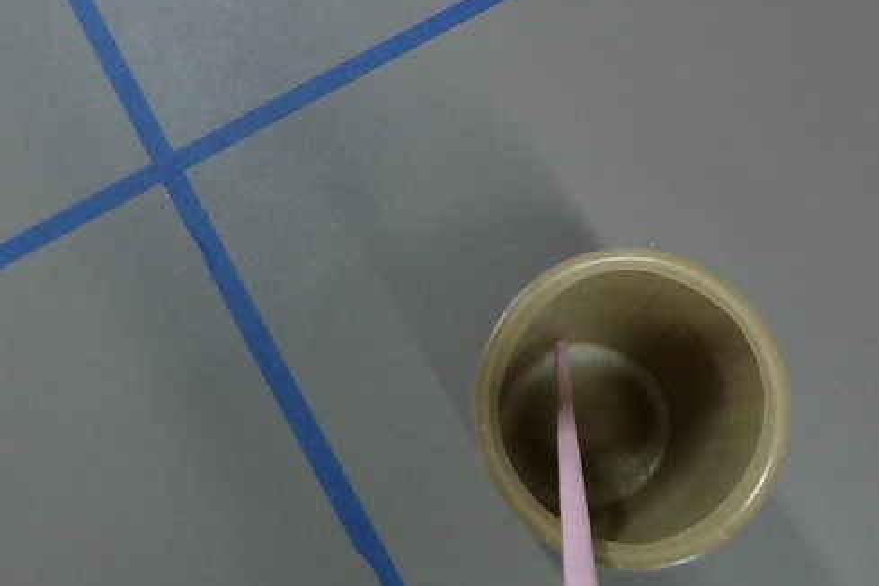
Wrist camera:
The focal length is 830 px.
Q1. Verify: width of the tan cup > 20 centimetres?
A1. no

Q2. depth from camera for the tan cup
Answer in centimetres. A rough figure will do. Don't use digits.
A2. twenty-two centimetres

